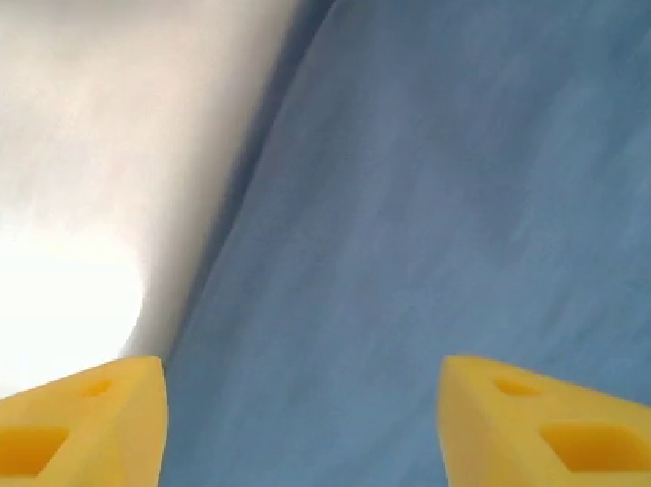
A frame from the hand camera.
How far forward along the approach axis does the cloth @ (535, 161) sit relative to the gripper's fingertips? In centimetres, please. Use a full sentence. Counting only the direction the gripper points, the cloth @ (535, 161) is ahead of the jaw tips by 10.8 cm.
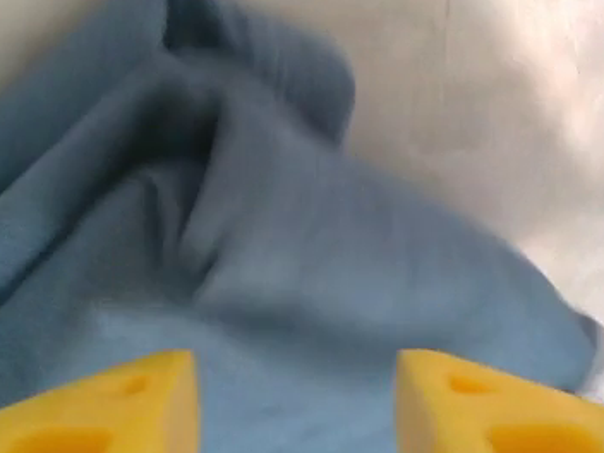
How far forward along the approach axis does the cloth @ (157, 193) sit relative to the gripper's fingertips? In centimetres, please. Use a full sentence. Counting only the direction the gripper points, the cloth @ (157, 193) is ahead of the jaw tips by 4.7 cm.
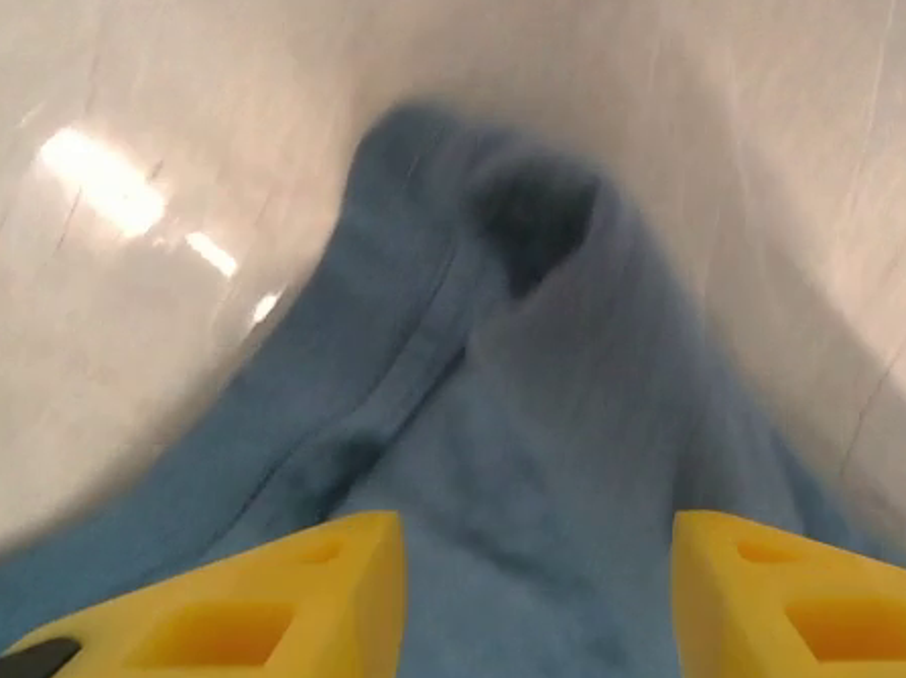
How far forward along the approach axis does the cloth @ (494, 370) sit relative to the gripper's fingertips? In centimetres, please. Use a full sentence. Counting only the direction the gripper points, the cloth @ (494, 370) is ahead of the jaw tips by 4.8 cm.
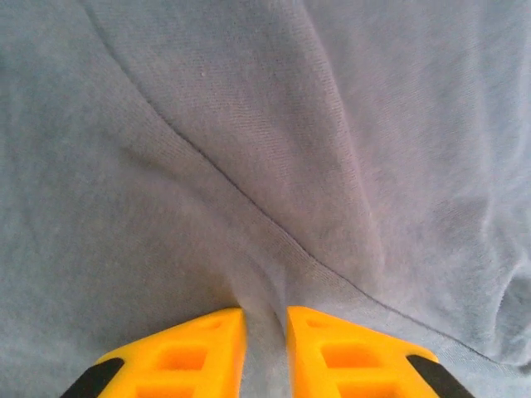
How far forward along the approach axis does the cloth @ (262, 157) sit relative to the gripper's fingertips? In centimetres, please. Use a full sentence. Counting only the direction the gripper points, the cloth @ (262, 157) is ahead of the jaw tips by 0.6 cm.
